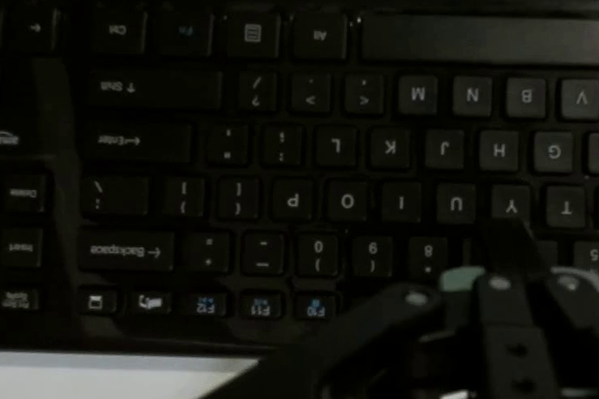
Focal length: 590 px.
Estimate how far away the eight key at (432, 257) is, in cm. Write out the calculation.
Physical span ≈ 1.4 cm
Edges: (408, 257), (447, 257)
Apparent span = 447 - 408 = 39 px
Distance from the camera = focal length * physical span / apparent span = 590 * 1.4 / 39 = 21.2 cm
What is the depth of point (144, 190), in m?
0.208
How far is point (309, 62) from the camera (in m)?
0.211
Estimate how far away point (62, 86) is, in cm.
21.2
